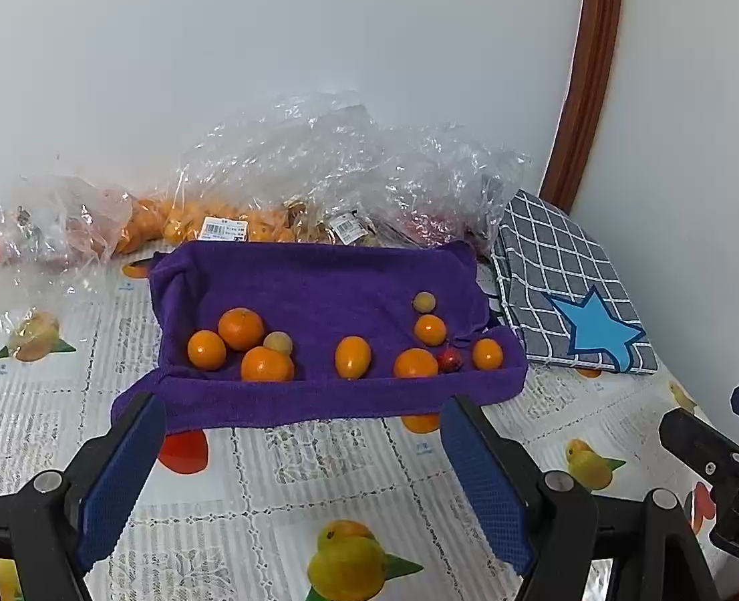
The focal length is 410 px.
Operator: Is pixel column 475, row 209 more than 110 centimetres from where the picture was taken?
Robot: nope
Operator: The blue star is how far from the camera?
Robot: 48.8 centimetres
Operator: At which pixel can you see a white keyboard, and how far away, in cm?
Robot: No white keyboard in view, so I can't say.
